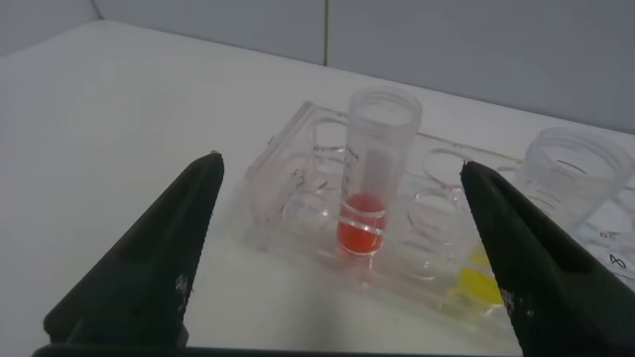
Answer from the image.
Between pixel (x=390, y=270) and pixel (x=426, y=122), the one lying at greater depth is pixel (x=426, y=122).
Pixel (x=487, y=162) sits 28 centimeters from the camera.
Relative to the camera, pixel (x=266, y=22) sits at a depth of 39 centimeters.
